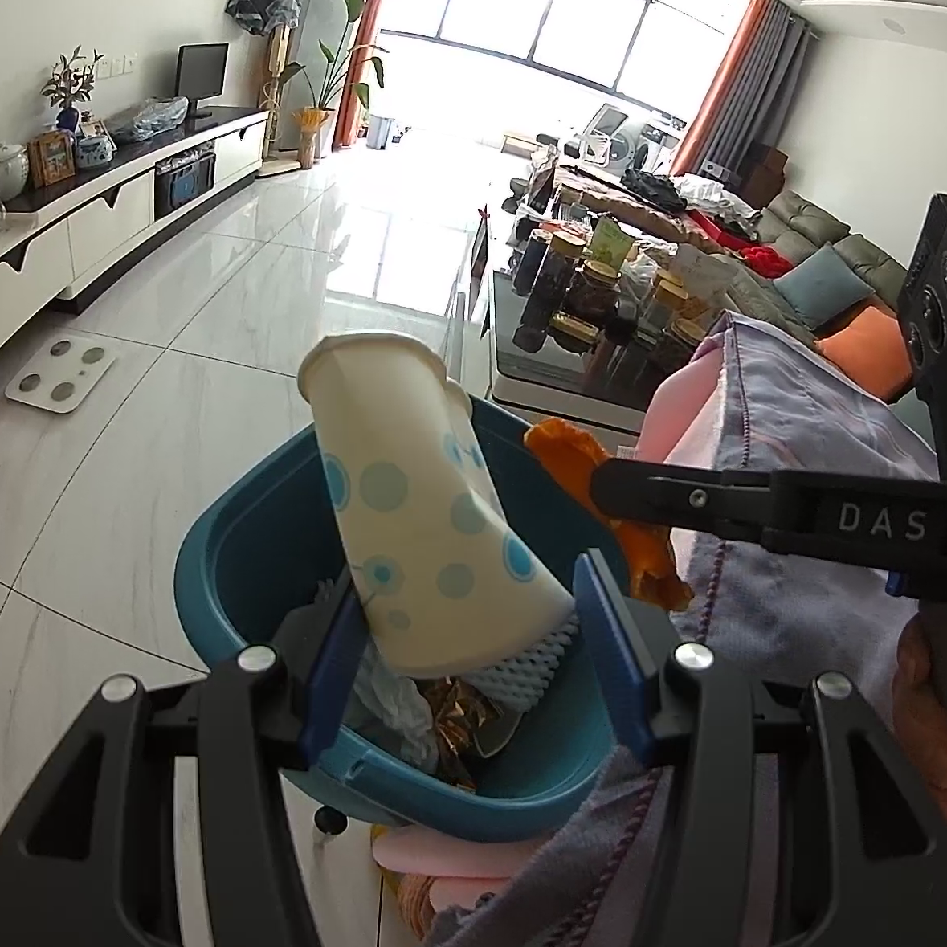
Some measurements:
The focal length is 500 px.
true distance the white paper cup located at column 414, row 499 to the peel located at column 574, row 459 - 77 mm.
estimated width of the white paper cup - 37 mm.
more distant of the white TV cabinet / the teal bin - The white TV cabinet.
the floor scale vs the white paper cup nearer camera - The white paper cup.
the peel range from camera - 164 mm.
